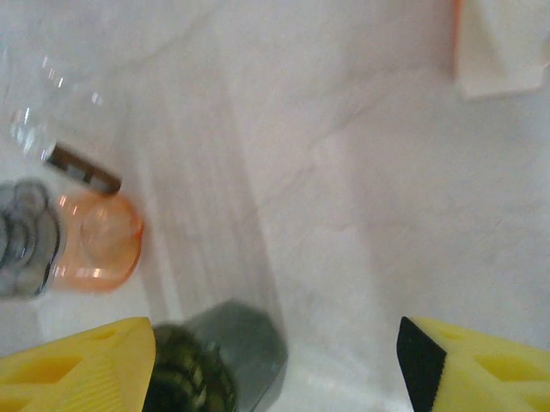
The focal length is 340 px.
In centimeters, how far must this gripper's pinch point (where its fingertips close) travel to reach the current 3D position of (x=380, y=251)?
18.4

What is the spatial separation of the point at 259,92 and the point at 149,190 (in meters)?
0.14

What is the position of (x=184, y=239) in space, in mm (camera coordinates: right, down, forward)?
(-82, 30, 318)

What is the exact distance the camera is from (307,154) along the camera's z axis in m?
0.28

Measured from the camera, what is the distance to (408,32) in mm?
260

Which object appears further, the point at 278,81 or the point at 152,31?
the point at 152,31

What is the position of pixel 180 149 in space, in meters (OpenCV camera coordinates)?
(-0.087, -0.056, 0.326)

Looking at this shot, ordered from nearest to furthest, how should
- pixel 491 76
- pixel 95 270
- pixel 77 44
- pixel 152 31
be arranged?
pixel 491 76 < pixel 95 270 < pixel 152 31 < pixel 77 44

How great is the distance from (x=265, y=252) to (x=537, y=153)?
0.21 m

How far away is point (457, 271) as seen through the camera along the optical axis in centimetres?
23.8

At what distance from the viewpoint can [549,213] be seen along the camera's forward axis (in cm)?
22.2

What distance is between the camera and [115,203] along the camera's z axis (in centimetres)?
31.5

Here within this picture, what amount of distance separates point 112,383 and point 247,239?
0.23 metres

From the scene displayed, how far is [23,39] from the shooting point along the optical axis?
418 millimetres

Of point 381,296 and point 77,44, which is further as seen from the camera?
point 77,44

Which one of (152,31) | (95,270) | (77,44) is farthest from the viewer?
(77,44)

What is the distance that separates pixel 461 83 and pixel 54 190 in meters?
0.42

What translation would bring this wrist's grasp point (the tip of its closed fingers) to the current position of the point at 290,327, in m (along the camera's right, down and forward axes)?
(0.014, 0.064, 0.184)

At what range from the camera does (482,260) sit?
9.18 inches

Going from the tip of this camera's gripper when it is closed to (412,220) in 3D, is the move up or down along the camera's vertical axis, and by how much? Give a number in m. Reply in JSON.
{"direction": "up", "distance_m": 0.025}

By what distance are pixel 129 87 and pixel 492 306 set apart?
379mm

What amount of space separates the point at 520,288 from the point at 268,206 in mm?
190

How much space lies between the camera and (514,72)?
229 millimetres

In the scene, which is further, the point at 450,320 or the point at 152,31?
the point at 152,31

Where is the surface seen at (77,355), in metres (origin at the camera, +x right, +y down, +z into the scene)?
(-0.040, 0.031, 0.070)

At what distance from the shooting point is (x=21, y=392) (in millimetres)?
58

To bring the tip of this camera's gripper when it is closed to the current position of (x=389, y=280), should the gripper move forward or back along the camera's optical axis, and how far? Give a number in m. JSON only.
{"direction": "forward", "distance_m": 0.161}
